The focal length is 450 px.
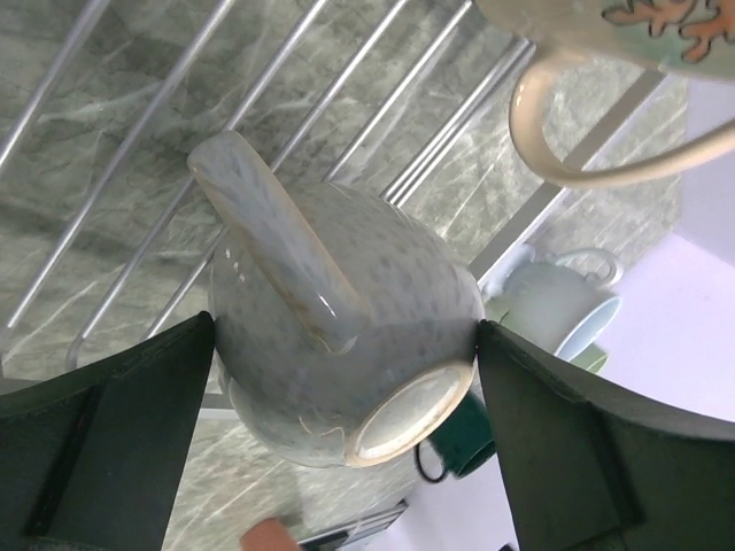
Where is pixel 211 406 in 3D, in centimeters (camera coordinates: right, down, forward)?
(-7.0, 5.9, 20.4)

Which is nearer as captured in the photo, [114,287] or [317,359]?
[317,359]

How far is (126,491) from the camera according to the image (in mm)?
96

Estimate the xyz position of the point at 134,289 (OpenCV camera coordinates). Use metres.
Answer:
(-0.112, 0.006, 0.217)

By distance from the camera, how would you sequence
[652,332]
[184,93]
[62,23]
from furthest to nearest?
[652,332]
[184,93]
[62,23]

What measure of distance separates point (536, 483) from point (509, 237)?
0.119 meters

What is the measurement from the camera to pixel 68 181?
0.169 m

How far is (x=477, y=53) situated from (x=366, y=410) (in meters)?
0.211

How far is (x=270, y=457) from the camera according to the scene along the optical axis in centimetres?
41.5

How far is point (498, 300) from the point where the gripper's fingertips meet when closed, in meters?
0.334

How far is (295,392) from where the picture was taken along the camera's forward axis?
0.122m

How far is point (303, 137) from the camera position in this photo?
0.711 ft

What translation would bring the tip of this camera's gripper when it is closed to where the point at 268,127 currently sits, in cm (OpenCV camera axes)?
(-3.8, -8.6, 5.3)

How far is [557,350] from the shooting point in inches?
14.66

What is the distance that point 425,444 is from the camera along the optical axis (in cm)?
68.8

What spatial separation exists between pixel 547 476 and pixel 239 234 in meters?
0.090

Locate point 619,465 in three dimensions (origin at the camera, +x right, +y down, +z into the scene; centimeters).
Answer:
(4.0, 3.0, 7.0)

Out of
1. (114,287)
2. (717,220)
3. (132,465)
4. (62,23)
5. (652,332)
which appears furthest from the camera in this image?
(652,332)

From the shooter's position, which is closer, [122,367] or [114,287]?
[122,367]

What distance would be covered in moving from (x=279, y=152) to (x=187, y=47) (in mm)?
62

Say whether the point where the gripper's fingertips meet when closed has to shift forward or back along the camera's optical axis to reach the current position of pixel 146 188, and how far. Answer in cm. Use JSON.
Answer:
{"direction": "forward", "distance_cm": 3.9}

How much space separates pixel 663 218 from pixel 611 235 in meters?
0.154

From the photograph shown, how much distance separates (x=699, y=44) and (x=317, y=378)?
5.27 inches

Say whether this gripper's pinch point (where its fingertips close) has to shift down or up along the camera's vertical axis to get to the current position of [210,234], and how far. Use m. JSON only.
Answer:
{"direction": "up", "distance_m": 0.039}

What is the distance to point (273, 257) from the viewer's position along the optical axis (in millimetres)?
108

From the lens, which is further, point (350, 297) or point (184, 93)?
point (184, 93)

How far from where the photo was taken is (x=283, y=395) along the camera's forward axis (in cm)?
12.3
